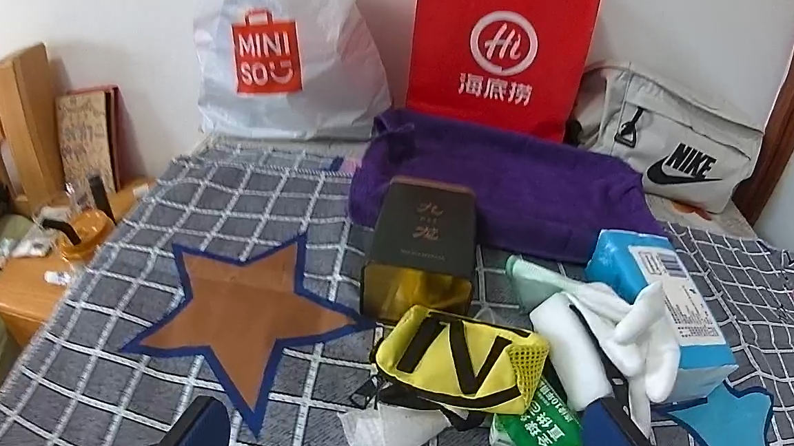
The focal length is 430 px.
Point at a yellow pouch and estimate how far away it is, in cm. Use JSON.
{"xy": [431, 353], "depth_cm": 27.4}
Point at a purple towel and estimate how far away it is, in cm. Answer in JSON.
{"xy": [545, 197], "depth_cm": 48.8}
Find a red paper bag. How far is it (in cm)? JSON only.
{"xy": [503, 29], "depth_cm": 44.9}
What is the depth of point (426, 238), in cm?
31.2
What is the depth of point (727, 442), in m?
0.27
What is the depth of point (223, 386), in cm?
26.8
